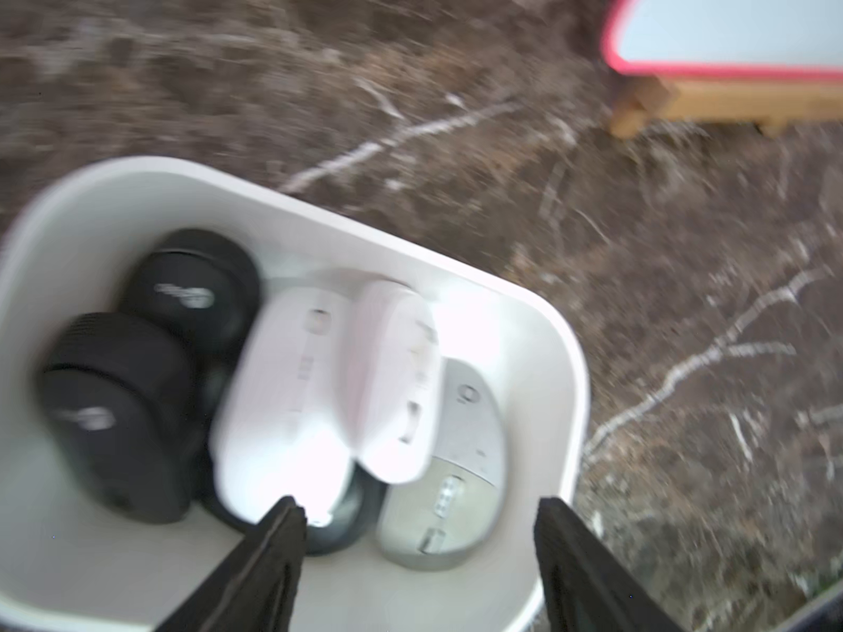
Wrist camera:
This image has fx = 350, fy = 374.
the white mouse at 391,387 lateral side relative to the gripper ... left
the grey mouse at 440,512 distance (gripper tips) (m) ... 0.114
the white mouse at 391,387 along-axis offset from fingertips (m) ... 0.068
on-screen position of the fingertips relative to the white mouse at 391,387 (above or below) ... below
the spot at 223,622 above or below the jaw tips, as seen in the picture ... below
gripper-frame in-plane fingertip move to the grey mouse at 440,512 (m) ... right by 0.011 / down by 0.092
